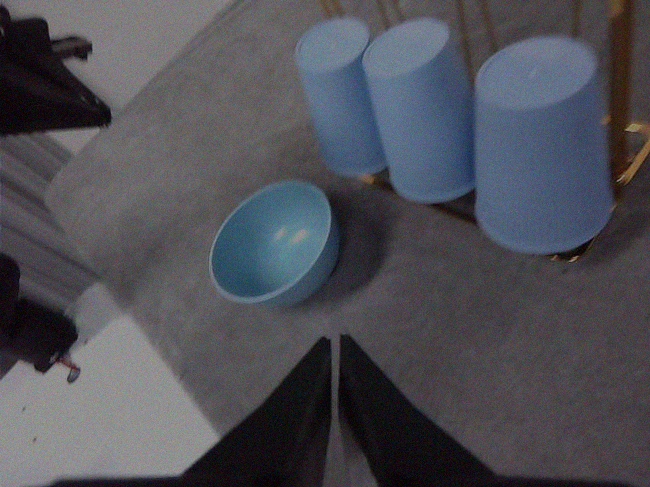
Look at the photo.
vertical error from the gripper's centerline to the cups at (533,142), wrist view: 1.4 inches up
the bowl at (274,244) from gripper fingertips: 12.6 inches
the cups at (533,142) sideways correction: 4.0 inches to the right
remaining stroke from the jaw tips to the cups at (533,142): 5.3 inches
